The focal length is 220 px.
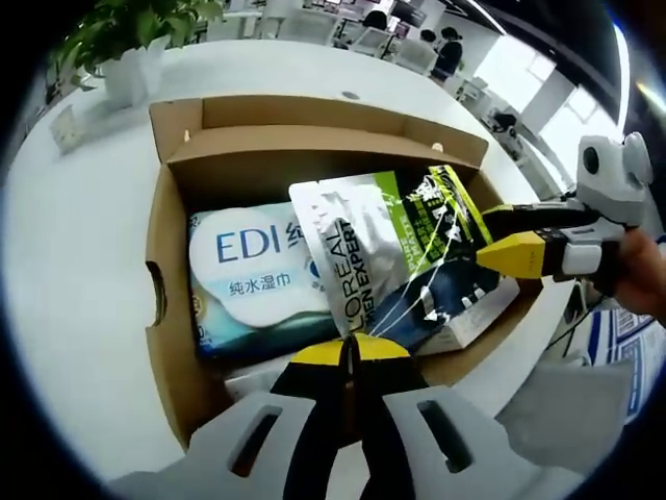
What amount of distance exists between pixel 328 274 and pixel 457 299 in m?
0.10

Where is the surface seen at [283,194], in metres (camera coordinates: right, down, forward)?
(-0.042, -0.033, 0.148)

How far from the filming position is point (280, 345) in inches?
4.33

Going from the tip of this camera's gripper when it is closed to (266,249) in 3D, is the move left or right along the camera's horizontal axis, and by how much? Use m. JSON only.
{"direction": "left", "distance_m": 0.039}

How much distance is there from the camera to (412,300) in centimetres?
13.3

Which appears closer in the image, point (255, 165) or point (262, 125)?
point (255, 165)

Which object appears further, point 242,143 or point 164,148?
point 242,143

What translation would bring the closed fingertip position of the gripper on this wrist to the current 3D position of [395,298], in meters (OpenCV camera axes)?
(0.035, -0.016, 0.007)

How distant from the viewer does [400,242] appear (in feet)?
0.46

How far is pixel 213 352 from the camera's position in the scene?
93 mm

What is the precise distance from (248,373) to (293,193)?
0.12 metres

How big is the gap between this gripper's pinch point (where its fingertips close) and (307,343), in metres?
0.02

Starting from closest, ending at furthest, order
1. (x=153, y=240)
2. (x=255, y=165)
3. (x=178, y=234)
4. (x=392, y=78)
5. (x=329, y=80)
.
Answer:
(x=153, y=240)
(x=178, y=234)
(x=255, y=165)
(x=329, y=80)
(x=392, y=78)

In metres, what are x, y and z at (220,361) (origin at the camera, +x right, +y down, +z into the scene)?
(-0.077, 0.075, 0.108)

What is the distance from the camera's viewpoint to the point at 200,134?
0.16 meters

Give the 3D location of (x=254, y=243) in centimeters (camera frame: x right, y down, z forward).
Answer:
(-4.9, 0.1, 11.6)

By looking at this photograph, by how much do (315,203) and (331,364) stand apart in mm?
85

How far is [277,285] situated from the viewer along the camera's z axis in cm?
11.0

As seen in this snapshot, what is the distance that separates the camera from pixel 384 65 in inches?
27.61

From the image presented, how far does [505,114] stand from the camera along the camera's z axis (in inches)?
118.78

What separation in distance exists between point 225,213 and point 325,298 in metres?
0.08

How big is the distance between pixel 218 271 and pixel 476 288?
0.576 feet

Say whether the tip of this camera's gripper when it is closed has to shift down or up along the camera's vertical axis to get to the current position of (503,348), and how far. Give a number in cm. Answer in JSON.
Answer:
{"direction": "down", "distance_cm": 8.8}

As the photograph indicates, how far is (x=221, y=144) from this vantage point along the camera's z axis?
4.72 inches

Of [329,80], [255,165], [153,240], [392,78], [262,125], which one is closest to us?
[153,240]

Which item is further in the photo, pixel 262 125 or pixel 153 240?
pixel 262 125

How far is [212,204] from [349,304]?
0.11 meters
